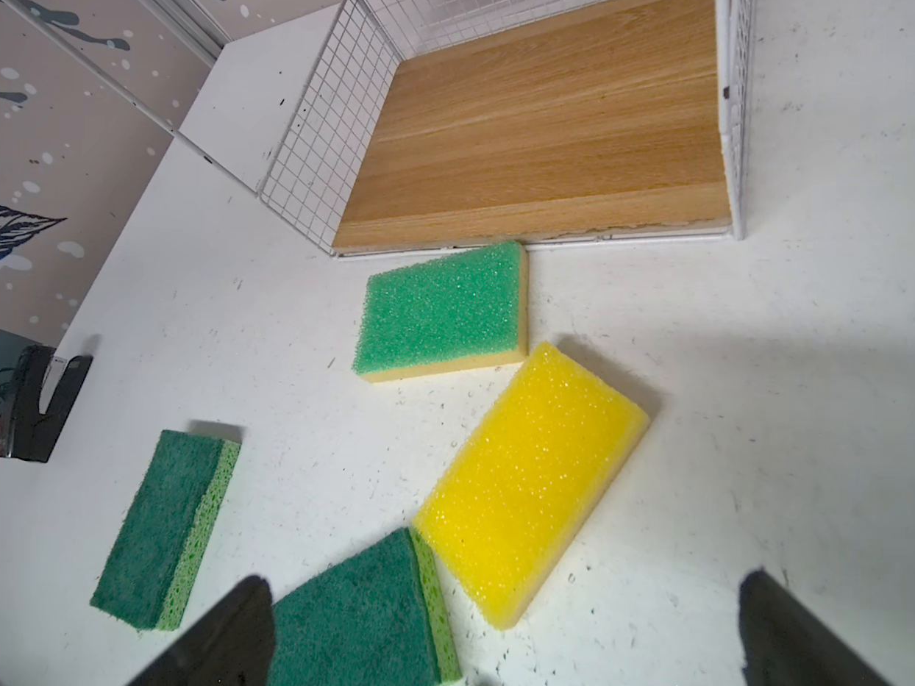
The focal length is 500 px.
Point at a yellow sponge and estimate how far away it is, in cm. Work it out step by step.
Location: (531, 480)
Opposite edges: (458, 580), (598, 378)
Size in the image = √((598 - 458)² + (580 - 378)²) = 246 px
Actual size ≈ 11.3 cm
Distance = focal length · actual size / size in the image = 500 · 11.3 / 246 = 23.0 cm
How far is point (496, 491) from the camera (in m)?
0.247
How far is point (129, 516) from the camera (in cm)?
35.8
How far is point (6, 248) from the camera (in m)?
0.577
